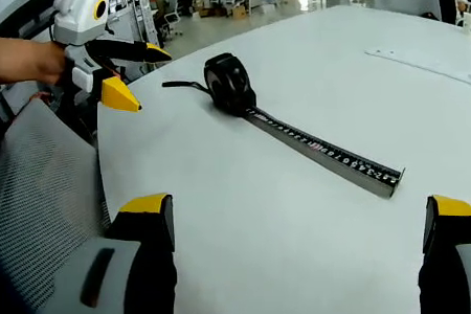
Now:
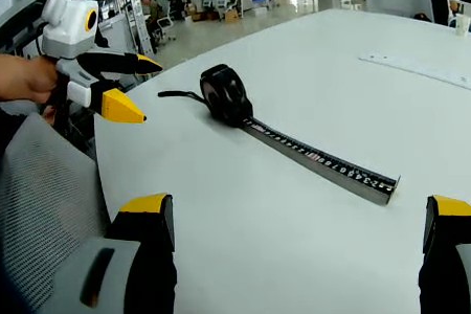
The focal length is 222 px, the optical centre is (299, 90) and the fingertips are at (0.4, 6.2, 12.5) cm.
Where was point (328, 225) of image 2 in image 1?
[328, 217]
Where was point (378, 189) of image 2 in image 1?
[382, 181]
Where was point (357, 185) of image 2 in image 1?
[360, 177]
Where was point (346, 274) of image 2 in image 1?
[345, 269]
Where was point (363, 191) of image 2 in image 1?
[366, 182]
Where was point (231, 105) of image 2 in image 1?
[234, 93]
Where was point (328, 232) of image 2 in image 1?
[328, 224]
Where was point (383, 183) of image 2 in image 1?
[387, 175]
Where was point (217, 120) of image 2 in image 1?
[219, 109]
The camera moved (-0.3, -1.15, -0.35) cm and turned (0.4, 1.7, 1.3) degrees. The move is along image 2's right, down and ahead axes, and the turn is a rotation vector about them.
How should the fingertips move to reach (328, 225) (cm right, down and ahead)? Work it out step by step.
In image 1: (328, 217)
Lens distortion: too large to triangulate
Depth ≈ 18.2 cm
Right of the camera ≈ 2.7 cm
Down from the camera ≈ 12.9 cm
From the fingertips = (right, down, depth) - fingertips = (2.7, 12.9, 18.2) - (0.4, 6.2, 12.5) = (2.3, 6.7, 5.7) cm
Between the fingers? no
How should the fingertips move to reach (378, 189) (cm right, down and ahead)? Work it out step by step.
In image 1: (382, 181)
Lens distortion: too large to triangulate
Depth ≈ 19.7 cm
Right of the camera ≈ 7.9 cm
Down from the camera ≈ 10.0 cm
From the fingertips = (right, down, depth) - fingertips = (7.9, 10.0, 19.7) - (0.4, 6.2, 12.5) = (7.5, 3.8, 7.2) cm
Between the fingers? no
